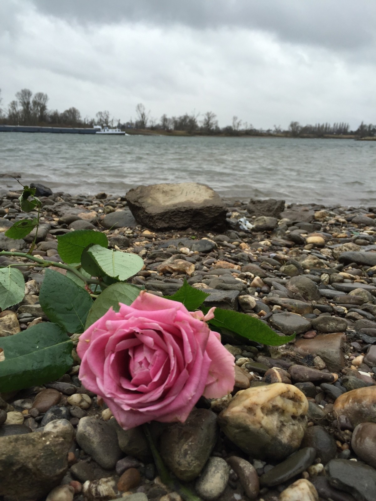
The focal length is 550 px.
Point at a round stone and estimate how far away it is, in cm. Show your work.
Location: (266, 420)
Edge pixels: (221, 427), (306, 414)
Size in the image = sqrt((306 - 221)^2 + (427 - 414)^2) = 86 px
Actual size: about 6.0 cm
Distance from the camera = focal length * actual size / size in the image = 550 * 6.0 / 86 = 38.4 cm
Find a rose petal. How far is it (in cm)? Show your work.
Location: (219, 369)
Edge pixels: (217, 333), (220, 397)
Size in the image = sqrt((220 - 217)^2 + (397 - 333)^2) = 64 px
Actual size: about 4.1 cm
Distance from the camera = focal length * actual size / size in the image = 550 * 4.1 / 64 = 35.2 cm
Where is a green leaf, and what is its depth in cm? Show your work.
Location: (248, 327)
Edge pixels: (203, 310), (292, 340)
Size in the image = sqrt((292 - 203)^2 + (340 - 310)^2) = 94 px
Actual size: about 7.5 cm
Distance from the camera = focal length * actual size / size in the image = 550 * 7.5 / 94 = 43.9 cm
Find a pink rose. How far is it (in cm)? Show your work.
Location: (154, 361)
Edge pixels: (79, 355), (233, 364)
Size in the image = sqrt((233 - 79)^2 + (364 - 355)^2) = 154 px
Actual size: about 9.2 cm
Distance from the camera = focal length * actual size / size in the image = 550 * 9.2 / 154 = 32.9 cm
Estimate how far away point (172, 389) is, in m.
0.322
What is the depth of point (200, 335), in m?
0.329
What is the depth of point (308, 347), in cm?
55.5
